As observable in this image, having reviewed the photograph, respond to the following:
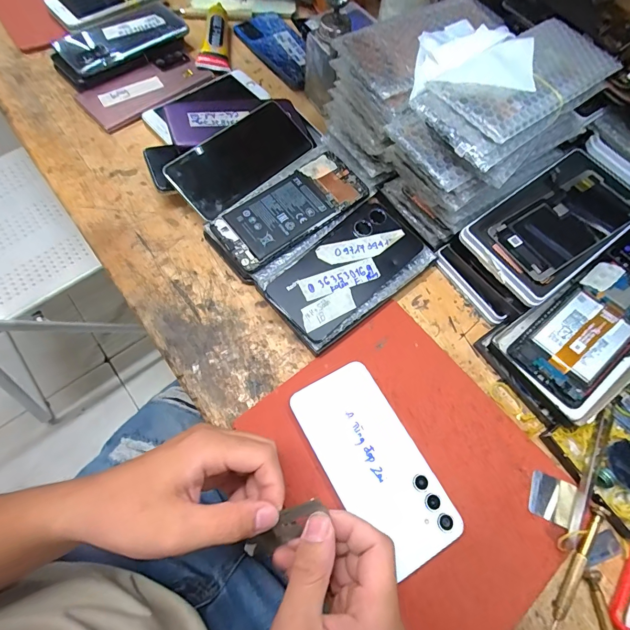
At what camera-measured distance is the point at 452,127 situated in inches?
12.18

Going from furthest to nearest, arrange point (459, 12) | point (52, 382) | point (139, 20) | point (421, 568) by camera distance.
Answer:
point (52, 382) → point (139, 20) → point (459, 12) → point (421, 568)

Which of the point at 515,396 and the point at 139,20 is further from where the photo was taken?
the point at 139,20

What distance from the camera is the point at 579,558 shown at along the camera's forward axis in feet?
0.972

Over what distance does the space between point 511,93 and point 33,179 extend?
84.7cm

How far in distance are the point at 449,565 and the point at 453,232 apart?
11.57 inches

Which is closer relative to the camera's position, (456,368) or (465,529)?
(465,529)

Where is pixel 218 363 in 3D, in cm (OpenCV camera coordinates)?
(-9.0, 4.5, 35.2)

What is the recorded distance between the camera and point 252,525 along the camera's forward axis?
0.780ft

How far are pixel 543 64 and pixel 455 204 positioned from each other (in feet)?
0.447

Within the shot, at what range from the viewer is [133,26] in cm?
48.1

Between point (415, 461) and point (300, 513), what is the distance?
0.117m

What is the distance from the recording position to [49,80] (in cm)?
47.5

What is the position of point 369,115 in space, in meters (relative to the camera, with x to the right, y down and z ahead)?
(0.055, -0.201, 0.382)

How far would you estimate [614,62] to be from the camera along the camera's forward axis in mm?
338

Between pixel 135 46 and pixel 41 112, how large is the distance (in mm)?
146

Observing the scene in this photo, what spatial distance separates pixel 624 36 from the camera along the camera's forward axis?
1.195 ft

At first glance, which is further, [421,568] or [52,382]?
[52,382]

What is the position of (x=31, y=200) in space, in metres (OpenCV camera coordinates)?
(-0.549, -0.221, 0.732)

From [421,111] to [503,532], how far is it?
350 millimetres

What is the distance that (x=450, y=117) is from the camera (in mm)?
312

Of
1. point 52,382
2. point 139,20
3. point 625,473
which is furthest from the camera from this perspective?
point 52,382

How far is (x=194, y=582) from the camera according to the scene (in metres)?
0.404
